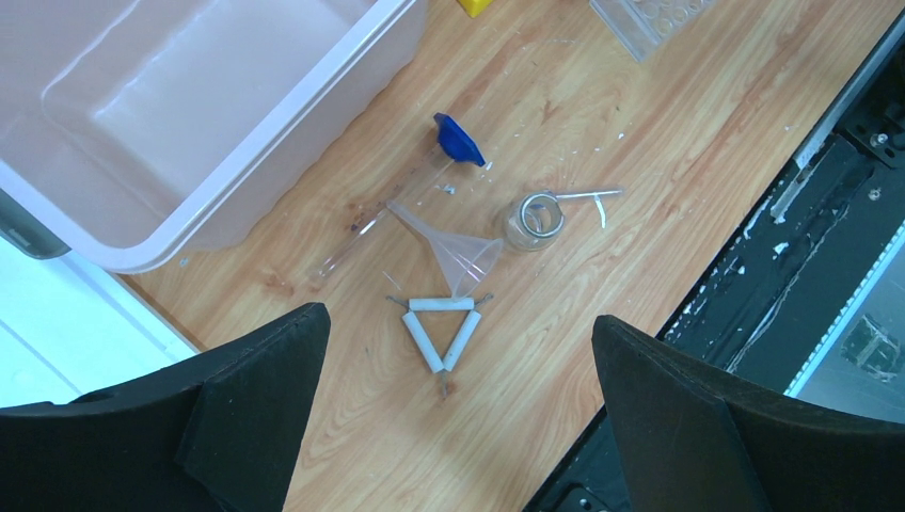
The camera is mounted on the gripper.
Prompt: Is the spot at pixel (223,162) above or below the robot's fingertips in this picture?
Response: The spot at pixel (223,162) appears above the robot's fingertips in the picture.

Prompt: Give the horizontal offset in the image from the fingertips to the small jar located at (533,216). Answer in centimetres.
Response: 5.4cm right to line up with the small jar located at (533,216).

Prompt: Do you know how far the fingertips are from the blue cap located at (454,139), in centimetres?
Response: 24.3cm from the fingertips.

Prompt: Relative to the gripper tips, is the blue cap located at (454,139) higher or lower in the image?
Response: In the image, the blue cap located at (454,139) appears higher than the gripper tips.

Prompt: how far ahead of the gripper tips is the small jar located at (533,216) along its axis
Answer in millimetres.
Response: Around 176mm to go.

